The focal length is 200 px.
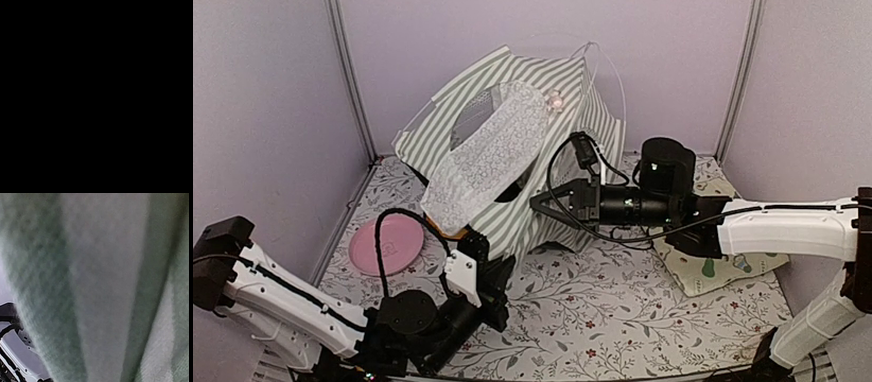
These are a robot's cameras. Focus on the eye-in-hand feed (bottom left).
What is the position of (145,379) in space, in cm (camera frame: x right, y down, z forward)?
(1.8, 3.3, 6.5)

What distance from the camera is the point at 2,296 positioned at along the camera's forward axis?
0.650 metres

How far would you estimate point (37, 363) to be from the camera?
359 mm

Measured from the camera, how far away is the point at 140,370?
0.063 m

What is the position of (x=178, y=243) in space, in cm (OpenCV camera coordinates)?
(2.2, -1.2, 4.9)

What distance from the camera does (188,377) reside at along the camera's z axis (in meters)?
0.066

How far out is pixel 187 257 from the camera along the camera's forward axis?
0.049 metres

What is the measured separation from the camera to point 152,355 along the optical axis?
0.061 meters

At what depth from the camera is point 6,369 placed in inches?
13.93

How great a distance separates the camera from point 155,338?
0.192 ft

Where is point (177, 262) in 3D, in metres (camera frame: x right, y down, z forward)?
(0.022, -0.007, 0.051)

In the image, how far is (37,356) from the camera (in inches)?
15.03
